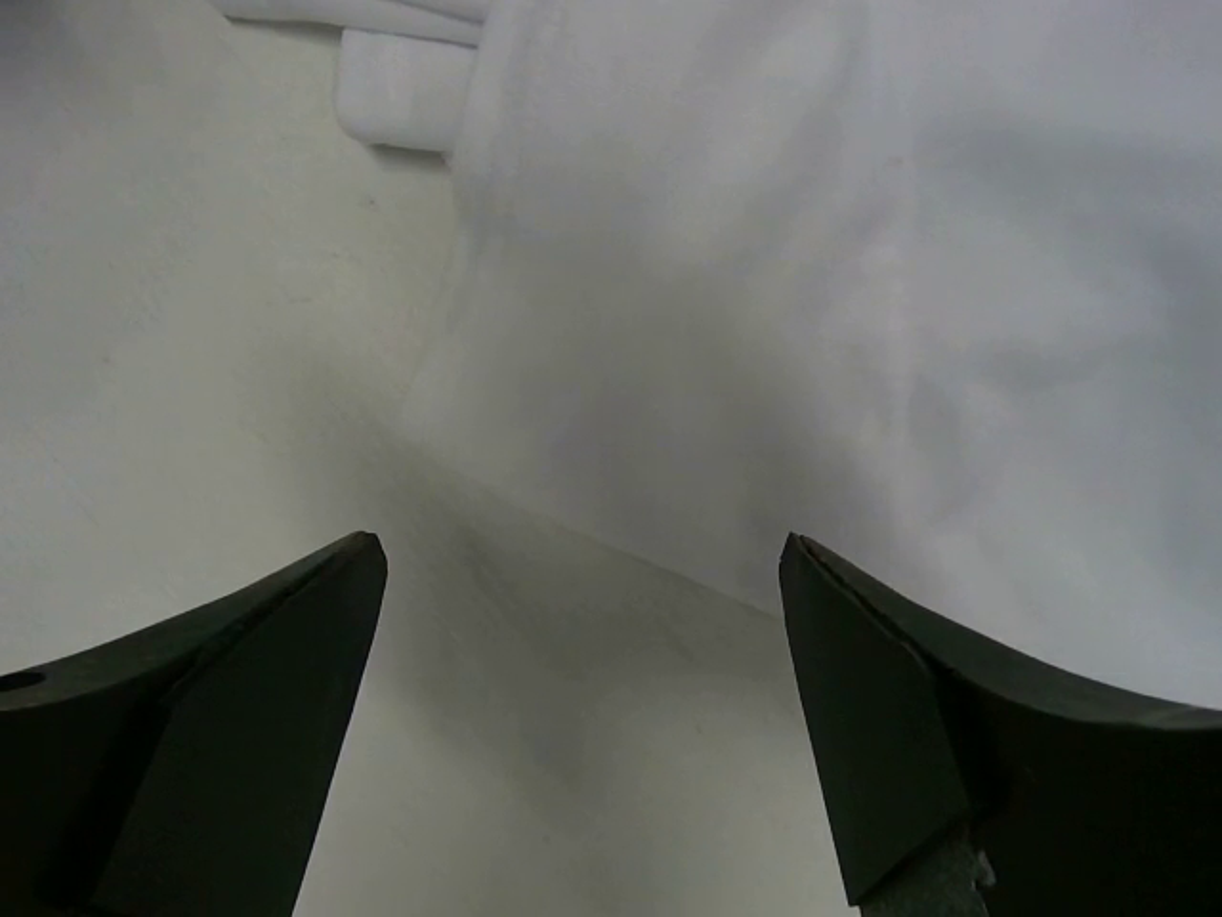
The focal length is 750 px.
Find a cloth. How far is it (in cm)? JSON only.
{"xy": [401, 86], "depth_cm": 18.5}
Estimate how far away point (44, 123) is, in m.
0.21
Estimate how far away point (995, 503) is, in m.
0.18
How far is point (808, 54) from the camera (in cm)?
16.7
